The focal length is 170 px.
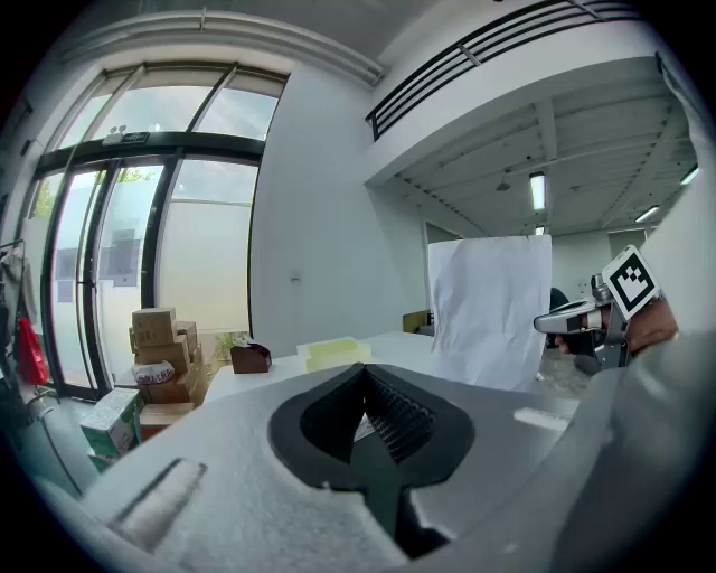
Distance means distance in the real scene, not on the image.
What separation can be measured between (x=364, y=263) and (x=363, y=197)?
0.79 m

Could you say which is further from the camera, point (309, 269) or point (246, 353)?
point (309, 269)

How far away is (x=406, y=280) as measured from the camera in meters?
2.21

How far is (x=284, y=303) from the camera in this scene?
1329 millimetres

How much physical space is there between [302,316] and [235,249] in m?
0.92

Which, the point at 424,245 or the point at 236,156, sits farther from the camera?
the point at 424,245

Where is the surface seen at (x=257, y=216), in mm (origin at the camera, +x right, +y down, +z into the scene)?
(-844, -551, 1216)

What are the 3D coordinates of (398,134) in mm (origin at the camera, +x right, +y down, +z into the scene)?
(399, -1545, 1398)

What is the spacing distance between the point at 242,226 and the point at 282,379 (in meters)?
1.51

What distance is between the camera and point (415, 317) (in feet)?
7.30

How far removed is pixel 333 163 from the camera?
164.8cm

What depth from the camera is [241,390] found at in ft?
1.56

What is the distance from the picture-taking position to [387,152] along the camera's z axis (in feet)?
5.10

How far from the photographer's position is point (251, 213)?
1.40 m

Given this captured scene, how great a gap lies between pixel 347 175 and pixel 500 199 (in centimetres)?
282.3

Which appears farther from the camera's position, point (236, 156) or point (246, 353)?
point (236, 156)

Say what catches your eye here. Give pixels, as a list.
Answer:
- sheet (488, 313)

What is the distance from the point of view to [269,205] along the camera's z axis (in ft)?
4.17
